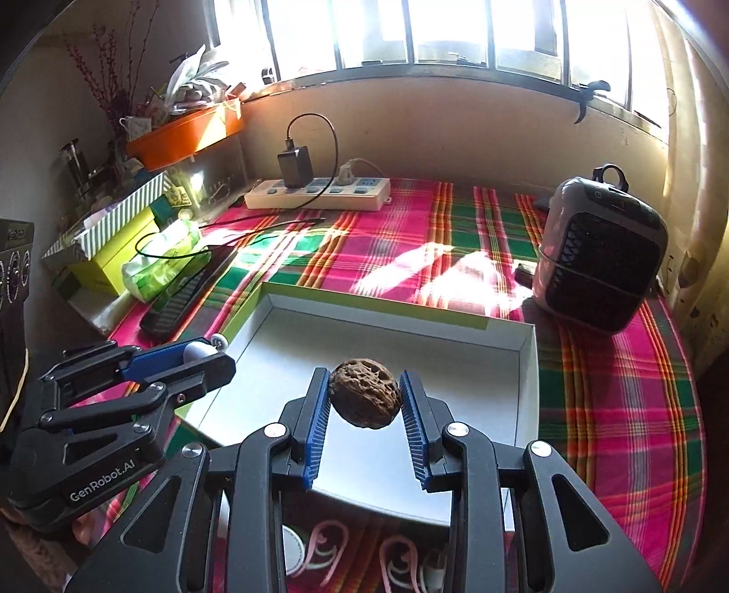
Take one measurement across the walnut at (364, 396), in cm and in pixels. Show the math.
True size ~ 2.8 cm
Edges: (361, 427), (369, 359)
Apparent size = sqrt((369 - 361)**2 + (427 - 359)**2) = 68 px
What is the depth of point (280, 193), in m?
0.431
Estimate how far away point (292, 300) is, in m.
0.257
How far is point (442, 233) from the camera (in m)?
0.339
